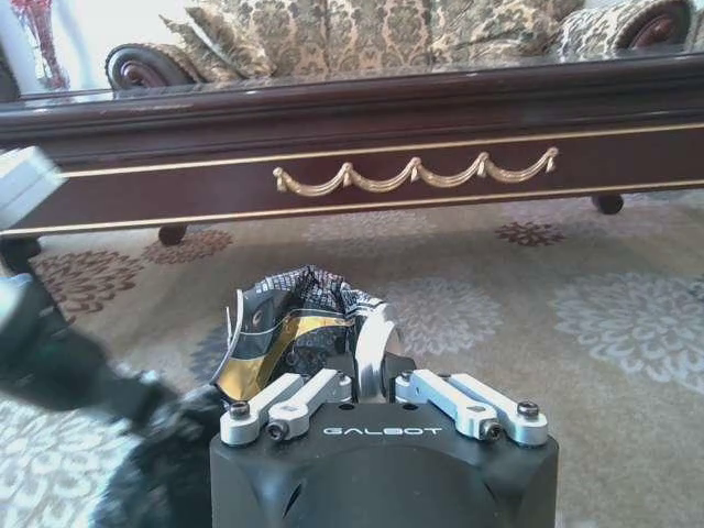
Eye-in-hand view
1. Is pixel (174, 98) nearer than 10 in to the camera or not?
no
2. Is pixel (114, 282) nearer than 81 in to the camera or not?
yes
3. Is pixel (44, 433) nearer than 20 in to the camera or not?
no
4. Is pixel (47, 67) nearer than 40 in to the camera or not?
no
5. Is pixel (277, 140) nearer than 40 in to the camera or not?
yes
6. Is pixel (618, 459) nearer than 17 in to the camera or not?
no
